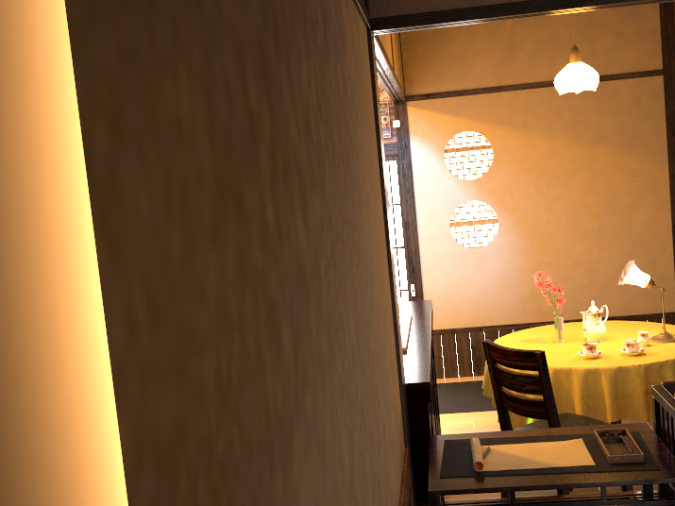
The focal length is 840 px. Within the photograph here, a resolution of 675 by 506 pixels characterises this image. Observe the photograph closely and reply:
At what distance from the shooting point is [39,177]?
2.01 feet

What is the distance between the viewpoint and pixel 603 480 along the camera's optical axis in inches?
111

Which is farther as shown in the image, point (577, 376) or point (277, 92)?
point (577, 376)

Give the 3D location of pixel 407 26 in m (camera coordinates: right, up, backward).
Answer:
(0.28, 0.90, -3.31)

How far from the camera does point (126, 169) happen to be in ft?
2.01

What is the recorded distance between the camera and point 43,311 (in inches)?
23.7

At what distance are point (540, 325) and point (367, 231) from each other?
5029mm

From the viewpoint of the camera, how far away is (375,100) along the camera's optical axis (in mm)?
3289

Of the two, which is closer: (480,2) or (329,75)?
(329,75)

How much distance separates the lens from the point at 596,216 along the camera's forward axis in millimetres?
7096

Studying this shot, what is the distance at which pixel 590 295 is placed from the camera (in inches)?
282

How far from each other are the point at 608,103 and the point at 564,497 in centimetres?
436

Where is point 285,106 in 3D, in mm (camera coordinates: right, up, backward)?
(-80, 227, -1297)

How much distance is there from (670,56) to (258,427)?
6.83m

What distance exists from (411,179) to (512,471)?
4.49 m

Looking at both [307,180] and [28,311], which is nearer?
[28,311]

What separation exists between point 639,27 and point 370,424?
5799mm

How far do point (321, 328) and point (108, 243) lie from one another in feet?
3.02

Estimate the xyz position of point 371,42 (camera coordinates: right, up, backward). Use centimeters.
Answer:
(13, 82, -327)

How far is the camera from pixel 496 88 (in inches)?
278

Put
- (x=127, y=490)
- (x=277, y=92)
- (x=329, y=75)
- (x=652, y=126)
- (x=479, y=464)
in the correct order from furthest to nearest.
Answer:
1. (x=652, y=126)
2. (x=479, y=464)
3. (x=329, y=75)
4. (x=277, y=92)
5. (x=127, y=490)

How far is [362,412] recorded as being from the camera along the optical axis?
2.00 m

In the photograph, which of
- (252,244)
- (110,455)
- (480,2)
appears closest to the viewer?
(110,455)
